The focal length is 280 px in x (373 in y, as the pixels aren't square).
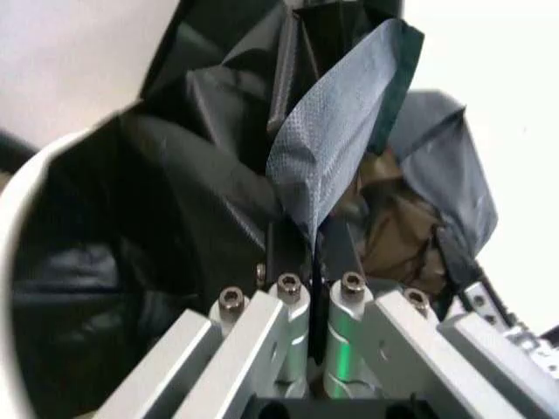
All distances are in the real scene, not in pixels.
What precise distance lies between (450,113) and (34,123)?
1.714ft

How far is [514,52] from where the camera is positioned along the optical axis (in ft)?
1.75

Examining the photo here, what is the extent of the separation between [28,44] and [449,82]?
0.66 m

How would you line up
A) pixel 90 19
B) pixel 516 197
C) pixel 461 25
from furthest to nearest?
pixel 516 197, pixel 461 25, pixel 90 19

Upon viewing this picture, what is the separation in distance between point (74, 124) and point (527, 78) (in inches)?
32.59

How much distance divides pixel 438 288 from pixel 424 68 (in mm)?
397

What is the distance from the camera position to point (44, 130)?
1.334 feet

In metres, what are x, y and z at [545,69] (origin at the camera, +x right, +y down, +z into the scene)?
(0.535, -0.221, 0.574)

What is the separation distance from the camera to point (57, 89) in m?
0.38

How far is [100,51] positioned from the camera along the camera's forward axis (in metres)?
0.37

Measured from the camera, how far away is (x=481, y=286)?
0.665ft

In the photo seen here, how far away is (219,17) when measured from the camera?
342 millimetres

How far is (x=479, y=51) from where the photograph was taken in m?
0.51

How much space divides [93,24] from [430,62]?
519mm

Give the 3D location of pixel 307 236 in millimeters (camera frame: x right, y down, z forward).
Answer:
(11, 7, 115)

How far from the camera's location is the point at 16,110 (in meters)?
0.38

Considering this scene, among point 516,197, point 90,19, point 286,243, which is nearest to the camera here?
point 286,243

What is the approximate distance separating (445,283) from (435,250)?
1.9 centimetres

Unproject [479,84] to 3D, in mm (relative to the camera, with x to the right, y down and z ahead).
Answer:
(387, -191, 550)

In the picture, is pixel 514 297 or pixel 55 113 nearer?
pixel 55 113

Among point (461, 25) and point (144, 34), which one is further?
point (461, 25)

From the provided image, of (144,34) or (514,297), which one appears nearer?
(144,34)

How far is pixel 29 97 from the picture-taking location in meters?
0.38
